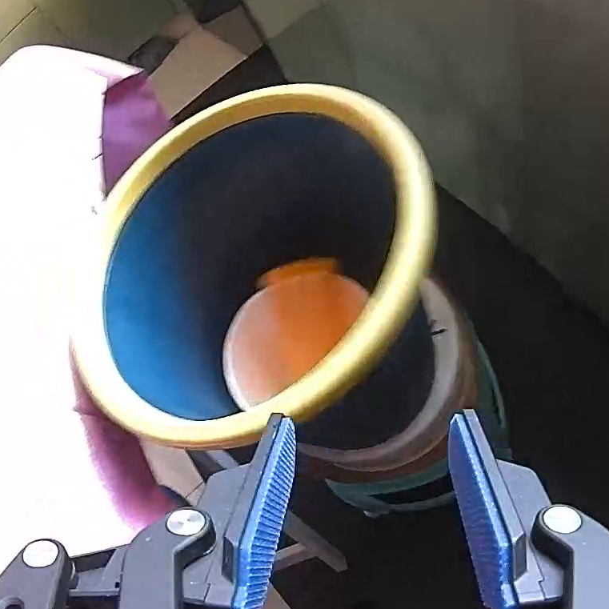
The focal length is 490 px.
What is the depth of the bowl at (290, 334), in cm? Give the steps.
Physical size ≈ 12.5 cm
Edge pixels: (230, 392), (337, 267)
Size in the image = √((337 − 230)² + (392 − 267)²) = 165 px
Depth = focal length × physical size / size in the image = 490 × 12.5 / 165 = 37.1 cm
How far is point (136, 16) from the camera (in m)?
1.495
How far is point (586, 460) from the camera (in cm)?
70.1
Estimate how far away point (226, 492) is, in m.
0.091
